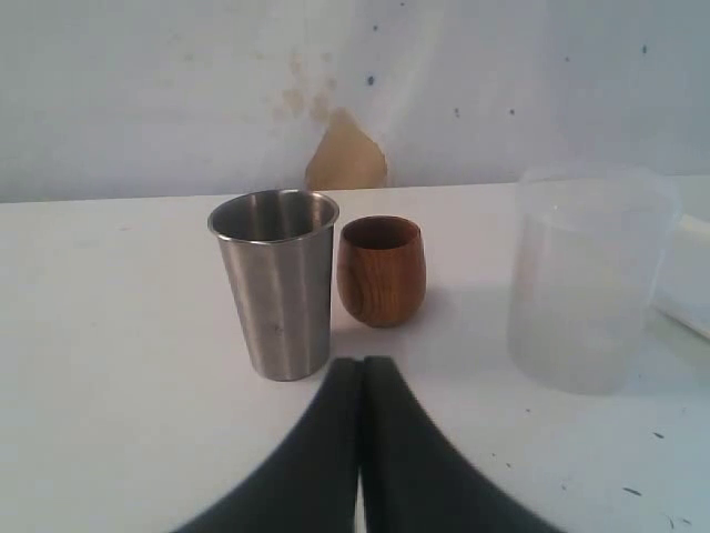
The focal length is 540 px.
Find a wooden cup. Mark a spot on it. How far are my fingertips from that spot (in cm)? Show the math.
Where the fingertips would meet: at (360, 387), depth ≈ 12.0 cm
Wooden cup: at (381, 254), depth ≈ 42.2 cm
Ahead = object depth - fingertip depth = 42.2 - 12.0 = 30.2 cm
Right of the fingertips ≈ 2.0 cm
Down from the fingertips ≈ -2.2 cm
Total distance = √(ahead² + right² + down²) = √(30.2² + 2.0² + (-2.2)²) = 30.3 cm
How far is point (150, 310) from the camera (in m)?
0.496
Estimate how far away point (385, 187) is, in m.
0.764
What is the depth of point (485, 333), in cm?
45.3
